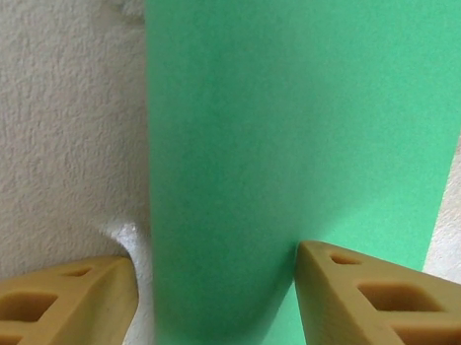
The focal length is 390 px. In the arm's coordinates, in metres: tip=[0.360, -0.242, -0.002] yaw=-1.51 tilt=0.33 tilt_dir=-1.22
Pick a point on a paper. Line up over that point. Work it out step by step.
Paper: pixel (314, 63)
Where the gripper would land: (204, 260)
Offset right in the picture ≈ 0.019 m
Offset up in the picture ≈ 0.049 m
Picture right, in the arm's axes = (cos(yaw), sin(yaw)) = (cos(-1.51), sin(-1.51)) = (0.061, -0.998)
Picture up, in the arm's axes = (-sin(yaw), cos(yaw)) = (0.998, 0.061)
Move = offset right × picture right + offset up × picture up = 0.019 × (0.061, -0.998) + 0.049 × (0.998, 0.061) = (0.050, -0.016) m
Target = tip + move = (0.360, -0.242) + (0.050, -0.016) = (0.410, -0.258) m
Distance to move = √(0.050² + (-0.016)²) = 0.052 m
Lined up already (within 0.02 m)? 0.052 ≥ 0.02, so no
